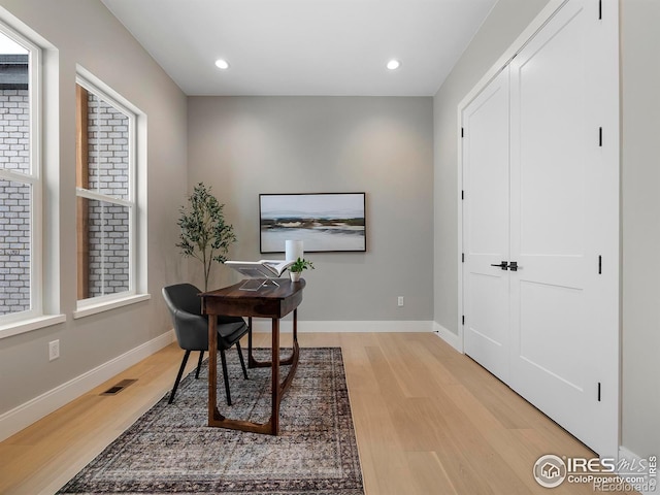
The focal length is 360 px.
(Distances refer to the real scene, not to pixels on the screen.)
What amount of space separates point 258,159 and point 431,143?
2163 mm

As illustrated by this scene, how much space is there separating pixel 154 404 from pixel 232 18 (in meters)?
3.01

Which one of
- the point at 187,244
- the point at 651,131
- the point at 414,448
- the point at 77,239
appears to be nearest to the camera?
the point at 651,131

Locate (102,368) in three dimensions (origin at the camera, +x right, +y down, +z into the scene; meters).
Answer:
(-1.75, 0.93, 2.80)

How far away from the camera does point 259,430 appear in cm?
201

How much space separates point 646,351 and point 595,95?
121 centimetres

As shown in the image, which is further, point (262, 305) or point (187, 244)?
point (187, 244)

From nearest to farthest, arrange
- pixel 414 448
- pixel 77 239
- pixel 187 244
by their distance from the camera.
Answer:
1. pixel 414 448
2. pixel 77 239
3. pixel 187 244

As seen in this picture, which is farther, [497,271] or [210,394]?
[497,271]

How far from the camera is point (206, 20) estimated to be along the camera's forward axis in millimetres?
3031

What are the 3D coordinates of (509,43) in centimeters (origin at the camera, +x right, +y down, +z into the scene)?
(131, -148, 265)

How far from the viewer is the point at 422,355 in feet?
11.6

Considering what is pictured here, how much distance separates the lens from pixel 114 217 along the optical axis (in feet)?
10.5

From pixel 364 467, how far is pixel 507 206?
2.02 metres

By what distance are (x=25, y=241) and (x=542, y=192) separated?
3.21 metres

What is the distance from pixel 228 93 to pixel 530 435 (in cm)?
448

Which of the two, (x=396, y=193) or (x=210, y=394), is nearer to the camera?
(x=210, y=394)

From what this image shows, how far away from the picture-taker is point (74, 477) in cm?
162

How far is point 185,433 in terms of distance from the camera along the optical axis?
6.60 ft

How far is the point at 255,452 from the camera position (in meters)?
1.83

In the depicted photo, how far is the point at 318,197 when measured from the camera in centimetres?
448

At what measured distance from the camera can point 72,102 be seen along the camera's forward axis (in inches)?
99.5

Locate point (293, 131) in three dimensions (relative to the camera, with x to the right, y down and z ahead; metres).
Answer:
(-0.45, -1.44, 4.51)
